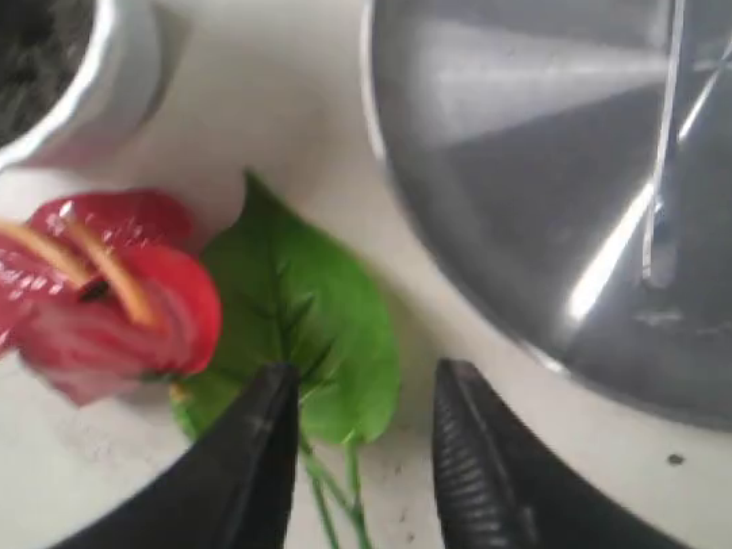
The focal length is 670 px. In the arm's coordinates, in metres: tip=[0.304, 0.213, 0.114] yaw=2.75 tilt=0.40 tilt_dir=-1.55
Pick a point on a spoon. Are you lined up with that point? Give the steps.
Spoon: at (670, 85)
Going straight down, the gripper lands at: (419, 321)
Error right in the image ~ 0.089 m
Error up in the image ~ 0.090 m
Image right, in the arm's axes = (cos(yaw), sin(yaw)) = (cos(2.75), sin(2.75)) = (-0.924, 0.382)
Image up, in the arm's axes = (-sin(yaw), cos(yaw)) = (-0.382, -0.924)
Move = error right * image right + error up * image up = 0.089 * (-0.924, 0.382) + 0.090 * (-0.382, -0.924) = (-0.117, -0.049) m
Goal = tip + move = (0.304, 0.213) + (-0.117, -0.049) = (0.187, 0.164) m
Length of the move = sqrt((-0.117)**2 + (-0.049)**2) = 0.127 m
Lined up (within 0.02 m)? 0.127 >= 0.02, so no
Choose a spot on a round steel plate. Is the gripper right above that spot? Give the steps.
Round steel plate: at (521, 138)
Going straight down, the gripper lands at: (419, 321)
Error right in the image ~ 0.036 m
Error up in the image ~ 0.070 m
Image right, in the arm's axes = (cos(yaw), sin(yaw)) = (cos(2.75), sin(2.75)) = (-0.924, 0.382)
Image up, in the arm's axes = (-sin(yaw), cos(yaw)) = (-0.382, -0.924)
Move = error right * image right + error up * image up = 0.036 * (-0.924, 0.382) + 0.070 * (-0.382, -0.924) = (-0.060, -0.051) m
Goal = tip + move = (0.304, 0.213) + (-0.060, -0.051) = (0.244, 0.162) m
Length of the move = sqrt((-0.060)**2 + (-0.051)**2) = 0.079 m
Lined up (within 0.02 m)? 0.079 >= 0.02, so no
